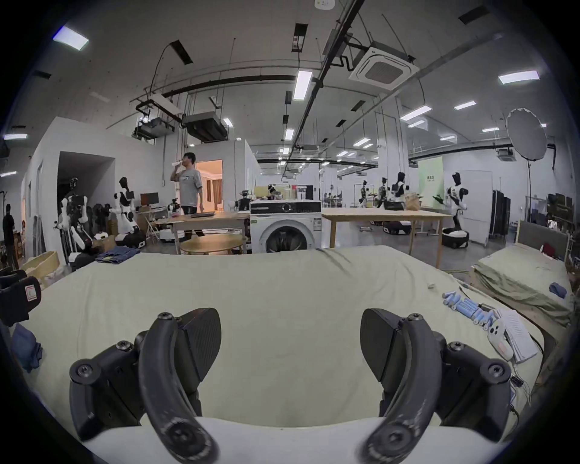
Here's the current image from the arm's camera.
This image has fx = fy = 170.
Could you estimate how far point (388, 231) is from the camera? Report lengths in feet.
12.6 feet
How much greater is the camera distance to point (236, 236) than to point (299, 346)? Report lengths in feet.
5.4 feet
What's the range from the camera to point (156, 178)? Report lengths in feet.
15.1 feet
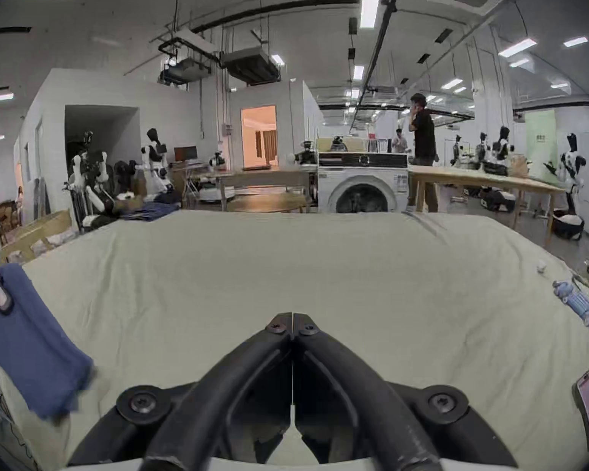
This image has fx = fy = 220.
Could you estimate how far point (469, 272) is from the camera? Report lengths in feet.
1.4 feet
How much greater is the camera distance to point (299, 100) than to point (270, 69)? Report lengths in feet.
2.8 feet
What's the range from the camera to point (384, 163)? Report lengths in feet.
4.0 feet
